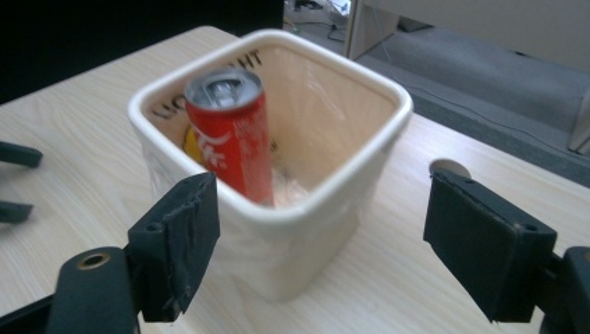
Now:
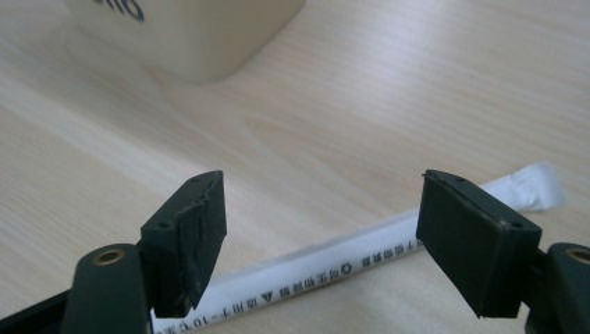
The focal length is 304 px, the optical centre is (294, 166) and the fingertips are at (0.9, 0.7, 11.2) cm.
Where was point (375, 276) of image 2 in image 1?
out of view
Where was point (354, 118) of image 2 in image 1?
out of view
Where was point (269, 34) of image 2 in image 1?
[329, 259]
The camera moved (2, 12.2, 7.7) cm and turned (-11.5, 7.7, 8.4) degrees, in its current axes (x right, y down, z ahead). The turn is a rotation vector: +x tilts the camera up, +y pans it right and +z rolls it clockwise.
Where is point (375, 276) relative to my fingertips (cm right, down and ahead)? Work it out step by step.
In image 1: out of view, so can't triangulate
Depth ~ 14.4 cm
Right of the camera = (x - centre x) * depth / focal length = (375 - 294) * 14.4 / 304 = 3.8 cm
Down from the camera = (y - centre y) * depth / focal length = (276 - 166) * 14.4 / 304 = 5.2 cm
From the fingertips = (right, down, depth) - fingertips = (3.8, 5.2, 14.4) - (0.9, 0.7, 11.2) = (2.9, 4.5, 3.2) cm
Between the fingers? no
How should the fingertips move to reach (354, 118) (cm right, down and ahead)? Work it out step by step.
In image 1: out of view, so can't triangulate
Depth ~ 19.2 cm
Right of the camera = (x - centre x) * depth / focal length = (354 - 294) * 19.2 / 304 = 3.8 cm
Down from the camera = (y - centre y) * depth / focal length = (118 - 166) * 19.2 / 304 = -3.0 cm
From the fingertips = (right, down, depth) - fingertips = (3.8, -3.0, 19.2) - (0.9, 0.7, 11.2) = (2.9, -3.7, 8.0) cm
Between the fingers? no
